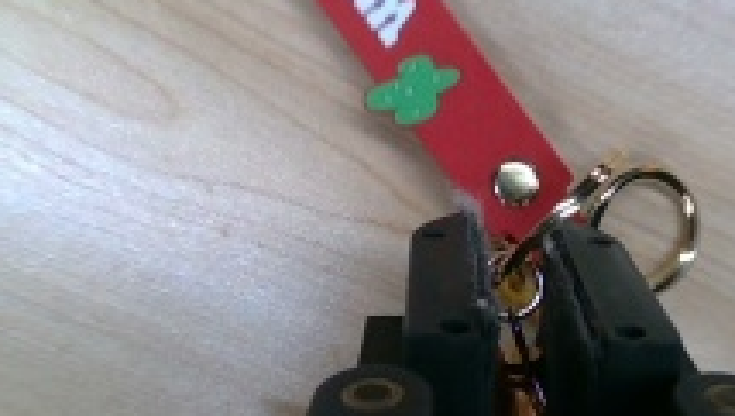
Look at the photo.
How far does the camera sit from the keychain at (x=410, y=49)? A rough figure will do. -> 0.13 metres.
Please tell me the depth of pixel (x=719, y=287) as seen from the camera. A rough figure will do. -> 0.14 metres.
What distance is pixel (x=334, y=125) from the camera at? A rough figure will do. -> 0.13 metres.
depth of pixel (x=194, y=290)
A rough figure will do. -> 0.14 metres.
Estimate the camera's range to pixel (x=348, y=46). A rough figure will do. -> 0.13 metres.
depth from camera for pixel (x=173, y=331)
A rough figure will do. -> 0.14 metres.
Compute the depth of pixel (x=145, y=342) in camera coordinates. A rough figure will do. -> 0.14 metres.
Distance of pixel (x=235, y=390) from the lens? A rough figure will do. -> 0.14 metres.
